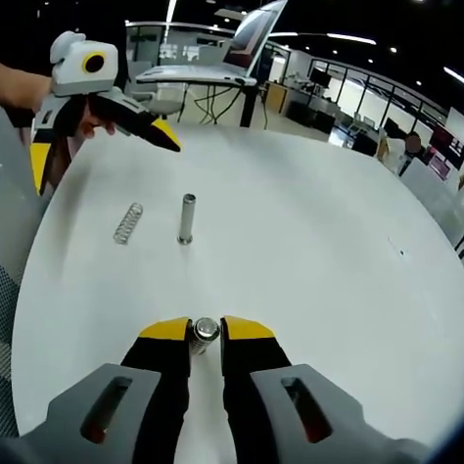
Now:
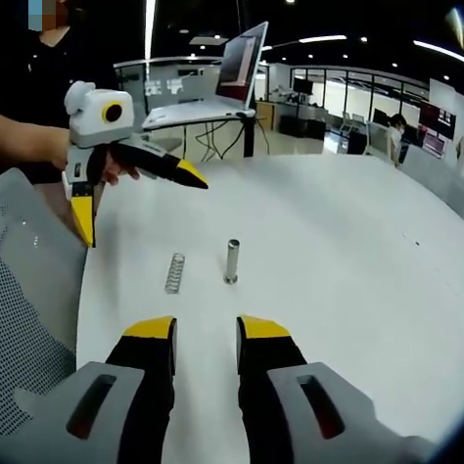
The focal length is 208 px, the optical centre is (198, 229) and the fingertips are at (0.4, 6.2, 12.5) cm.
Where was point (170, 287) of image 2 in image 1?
[120, 237]
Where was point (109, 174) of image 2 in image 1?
[86, 126]
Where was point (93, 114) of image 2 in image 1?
[73, 63]
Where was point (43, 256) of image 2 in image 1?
[11, 194]
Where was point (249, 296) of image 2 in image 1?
[201, 261]
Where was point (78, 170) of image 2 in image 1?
[47, 118]
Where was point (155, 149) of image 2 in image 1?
[133, 105]
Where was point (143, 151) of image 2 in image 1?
[121, 106]
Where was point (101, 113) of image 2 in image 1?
[81, 62]
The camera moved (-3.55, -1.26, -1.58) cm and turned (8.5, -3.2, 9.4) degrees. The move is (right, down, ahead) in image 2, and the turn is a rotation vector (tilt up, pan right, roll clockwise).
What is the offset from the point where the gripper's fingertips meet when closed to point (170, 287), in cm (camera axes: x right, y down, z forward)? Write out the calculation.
Match in image 1: (120, 237)
Lens distortion: too large to triangulate
Estimated depth ~ 23.2 cm
Right of the camera ~ -3.2 cm
Down from the camera ~ 6.7 cm
From the fingertips = (right, down, depth) - fingertips = (-3.2, 6.7, 23.2) - (0.4, 6.2, 12.5) = (-3.6, 0.5, 10.7) cm
Would the fingertips close on that exact spot? no
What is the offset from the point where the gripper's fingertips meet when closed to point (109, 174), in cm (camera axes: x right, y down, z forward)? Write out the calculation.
Match in image 1: (86, 126)
Lens distortion: too large to triangulate
Estimated depth ~ 24.8 cm
Right of the camera ~ -11.8 cm
Down from the camera ~ -7.2 cm
From the fingertips = (right, down, depth) - fingertips = (-11.8, -7.2, 24.8) - (0.4, 6.2, 12.5) = (-12.2, -13.4, 12.3) cm
Would the fingertips close on that exact spot? no
